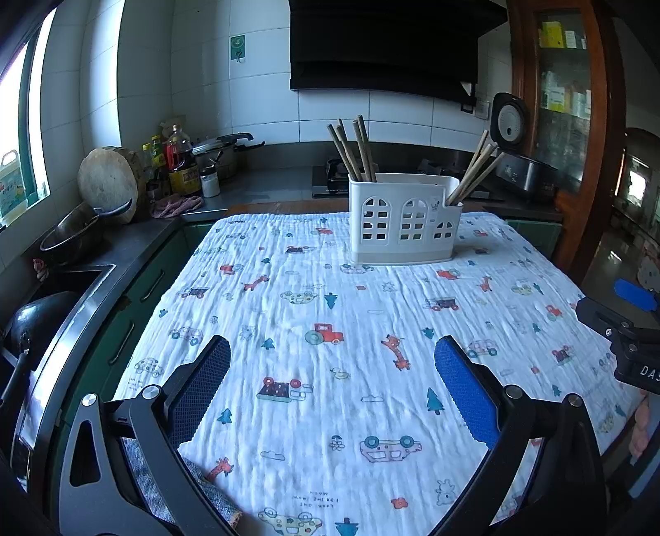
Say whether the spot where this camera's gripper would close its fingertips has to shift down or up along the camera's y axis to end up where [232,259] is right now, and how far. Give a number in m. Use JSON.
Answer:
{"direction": "up", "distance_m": 0.048}

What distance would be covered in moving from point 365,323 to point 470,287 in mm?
190

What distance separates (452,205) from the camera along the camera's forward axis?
379 mm

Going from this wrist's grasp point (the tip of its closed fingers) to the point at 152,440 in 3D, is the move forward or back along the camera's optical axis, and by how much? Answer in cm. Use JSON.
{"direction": "back", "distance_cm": 8.8}

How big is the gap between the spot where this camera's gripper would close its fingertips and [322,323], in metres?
0.190

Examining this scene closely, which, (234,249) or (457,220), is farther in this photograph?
(234,249)

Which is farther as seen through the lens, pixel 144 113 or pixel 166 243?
pixel 144 113

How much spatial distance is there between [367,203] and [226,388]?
1.025 feet

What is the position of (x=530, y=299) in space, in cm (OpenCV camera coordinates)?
(33.3, 5.6, 33.3)

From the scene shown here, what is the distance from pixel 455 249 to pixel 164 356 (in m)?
0.528

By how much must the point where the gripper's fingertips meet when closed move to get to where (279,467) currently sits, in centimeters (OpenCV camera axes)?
(-4.6, 14.0, 3.6)

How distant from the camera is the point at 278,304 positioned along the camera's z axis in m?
0.347

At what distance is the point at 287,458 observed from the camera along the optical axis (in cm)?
17.5

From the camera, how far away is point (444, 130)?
3.561ft

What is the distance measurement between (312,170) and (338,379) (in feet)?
3.245

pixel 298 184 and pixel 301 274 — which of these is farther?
pixel 298 184

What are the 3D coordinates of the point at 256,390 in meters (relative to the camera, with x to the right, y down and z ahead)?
(-0.080, 0.129, 0.235)

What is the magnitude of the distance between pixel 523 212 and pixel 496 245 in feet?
1.646

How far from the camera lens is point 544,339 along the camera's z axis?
26.1cm

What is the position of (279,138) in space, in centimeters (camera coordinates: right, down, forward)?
(-25.6, -60.7, 108.3)

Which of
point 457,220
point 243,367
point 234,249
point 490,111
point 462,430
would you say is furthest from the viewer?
point 490,111

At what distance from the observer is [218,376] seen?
94mm

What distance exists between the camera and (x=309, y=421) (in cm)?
20.8

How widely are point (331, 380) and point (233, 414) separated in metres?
0.110

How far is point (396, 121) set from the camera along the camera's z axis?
106.3 cm

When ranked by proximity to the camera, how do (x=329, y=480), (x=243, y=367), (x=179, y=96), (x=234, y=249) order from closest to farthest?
(x=329, y=480)
(x=243, y=367)
(x=234, y=249)
(x=179, y=96)

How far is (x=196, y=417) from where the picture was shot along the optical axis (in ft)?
0.230
